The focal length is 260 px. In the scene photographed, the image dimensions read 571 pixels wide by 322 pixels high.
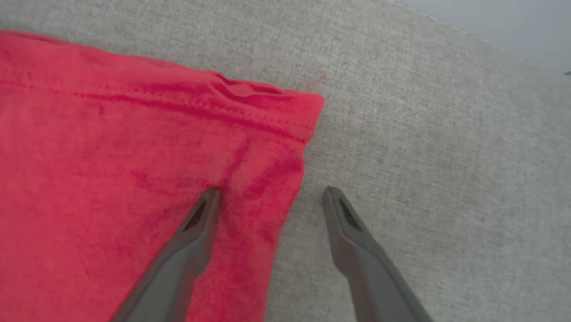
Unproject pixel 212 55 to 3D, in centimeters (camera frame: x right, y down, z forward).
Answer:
(-3.5, -5.1, 12.1)

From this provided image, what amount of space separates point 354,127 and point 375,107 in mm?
15

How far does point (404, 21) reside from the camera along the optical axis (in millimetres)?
138

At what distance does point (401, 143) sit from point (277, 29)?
84 mm

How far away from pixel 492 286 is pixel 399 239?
59mm

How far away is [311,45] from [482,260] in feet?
0.458

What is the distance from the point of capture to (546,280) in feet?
0.482

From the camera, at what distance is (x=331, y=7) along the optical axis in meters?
0.133

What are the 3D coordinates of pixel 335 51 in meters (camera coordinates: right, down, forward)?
(0.025, -0.055, 0.131)

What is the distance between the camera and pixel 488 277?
0.141 meters

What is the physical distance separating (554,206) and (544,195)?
10 millimetres

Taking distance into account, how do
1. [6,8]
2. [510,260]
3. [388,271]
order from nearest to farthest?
1. [388,271]
2. [6,8]
3. [510,260]

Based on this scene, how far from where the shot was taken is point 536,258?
0.147m

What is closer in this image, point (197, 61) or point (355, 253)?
point (355, 253)

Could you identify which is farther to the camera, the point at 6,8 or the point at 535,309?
the point at 535,309

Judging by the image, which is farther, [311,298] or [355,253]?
[311,298]

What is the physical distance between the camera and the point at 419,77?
0.137m

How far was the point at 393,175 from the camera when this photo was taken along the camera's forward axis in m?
0.132

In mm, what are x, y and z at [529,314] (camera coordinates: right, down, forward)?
(129, 81, 143)

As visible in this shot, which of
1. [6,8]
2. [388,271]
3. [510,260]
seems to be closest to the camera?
[388,271]

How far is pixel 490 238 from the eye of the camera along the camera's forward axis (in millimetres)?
141

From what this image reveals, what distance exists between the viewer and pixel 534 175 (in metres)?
0.147

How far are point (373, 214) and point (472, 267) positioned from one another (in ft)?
0.199
